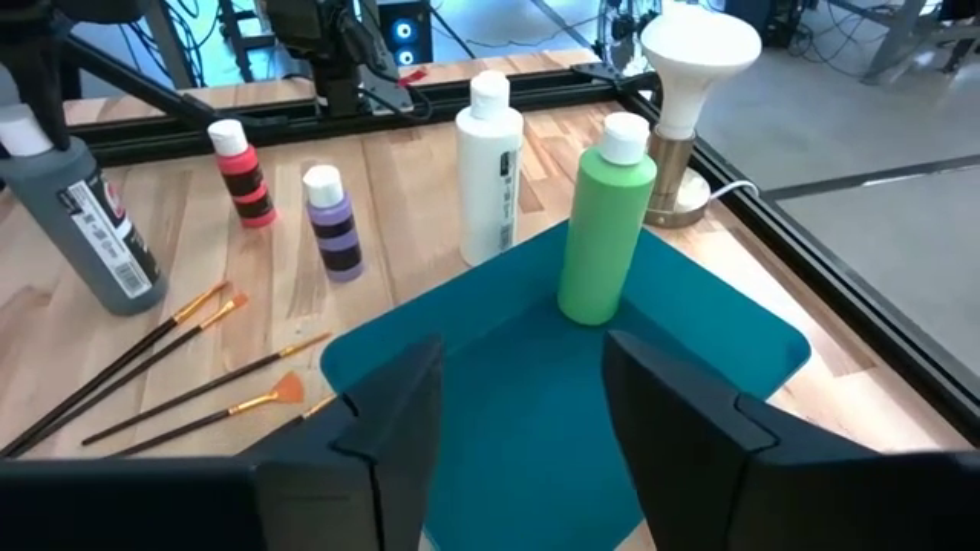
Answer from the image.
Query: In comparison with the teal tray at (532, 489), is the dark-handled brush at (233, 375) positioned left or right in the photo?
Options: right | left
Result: left
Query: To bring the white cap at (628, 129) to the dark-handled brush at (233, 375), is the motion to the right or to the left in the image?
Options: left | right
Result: left
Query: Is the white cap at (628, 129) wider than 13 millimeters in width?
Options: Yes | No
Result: Yes
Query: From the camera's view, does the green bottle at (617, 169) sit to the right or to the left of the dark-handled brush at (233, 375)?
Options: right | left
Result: right
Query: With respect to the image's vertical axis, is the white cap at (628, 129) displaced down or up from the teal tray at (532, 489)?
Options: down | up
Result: up
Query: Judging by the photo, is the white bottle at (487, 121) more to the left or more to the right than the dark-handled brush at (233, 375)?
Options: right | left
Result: right
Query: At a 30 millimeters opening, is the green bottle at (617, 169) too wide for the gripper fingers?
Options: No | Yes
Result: Yes
